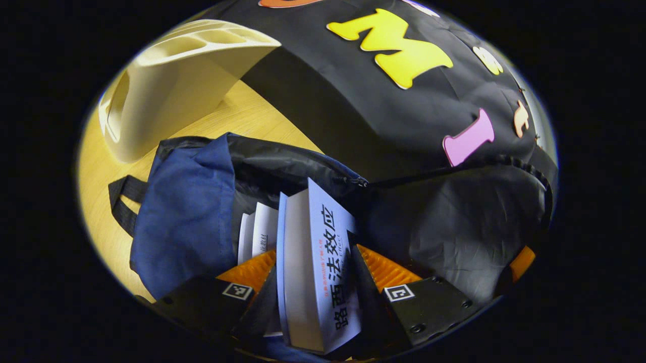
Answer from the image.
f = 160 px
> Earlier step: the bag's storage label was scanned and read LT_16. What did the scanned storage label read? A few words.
LT_16
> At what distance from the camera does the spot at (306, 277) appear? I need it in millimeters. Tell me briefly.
82 mm or so.
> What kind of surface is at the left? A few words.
A light wood-look surface
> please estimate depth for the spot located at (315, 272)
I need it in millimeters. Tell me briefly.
Roughly 82 mm from the viewpoint.
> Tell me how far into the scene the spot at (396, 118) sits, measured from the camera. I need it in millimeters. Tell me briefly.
384 mm from the camera.
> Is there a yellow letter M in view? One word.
Yes
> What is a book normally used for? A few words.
Reading
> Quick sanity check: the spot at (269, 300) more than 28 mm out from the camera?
Yes
